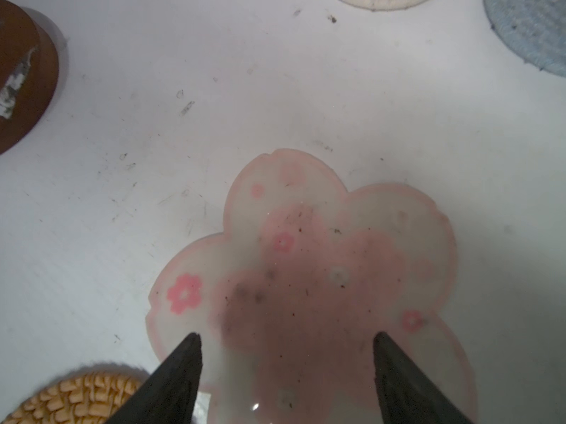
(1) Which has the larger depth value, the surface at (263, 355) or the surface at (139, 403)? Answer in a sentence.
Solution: I think the surface at (263, 355).
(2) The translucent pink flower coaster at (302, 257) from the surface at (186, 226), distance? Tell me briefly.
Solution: approx 65 mm
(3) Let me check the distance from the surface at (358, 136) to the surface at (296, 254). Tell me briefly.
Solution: Estimated: 74 mm.
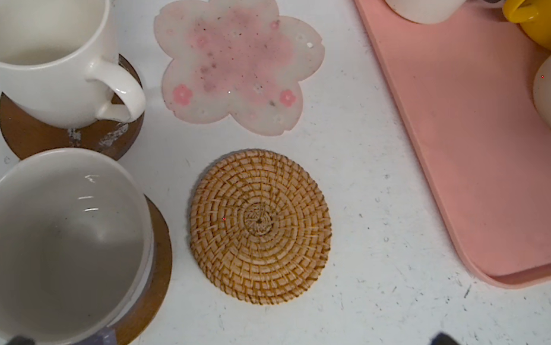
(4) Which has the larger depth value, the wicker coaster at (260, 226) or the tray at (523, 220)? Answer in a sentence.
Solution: I think the tray.
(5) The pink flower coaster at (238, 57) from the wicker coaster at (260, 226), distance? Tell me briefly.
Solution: approx 140 mm
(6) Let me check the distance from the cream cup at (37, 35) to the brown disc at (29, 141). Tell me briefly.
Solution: Estimated: 74 mm.
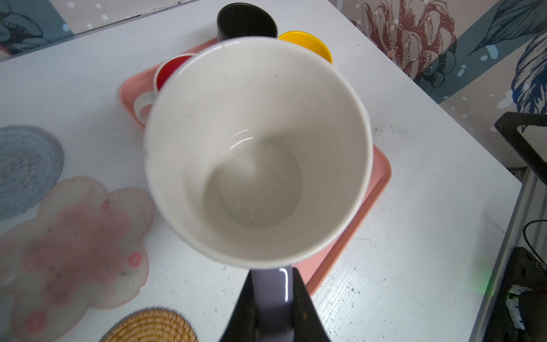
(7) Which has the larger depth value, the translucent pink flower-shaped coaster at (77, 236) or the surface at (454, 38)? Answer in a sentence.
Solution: I think the surface at (454, 38).
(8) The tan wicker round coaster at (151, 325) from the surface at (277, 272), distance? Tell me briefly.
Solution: approx 219 mm
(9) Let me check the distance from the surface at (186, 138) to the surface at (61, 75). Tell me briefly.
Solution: Estimated: 348 mm.
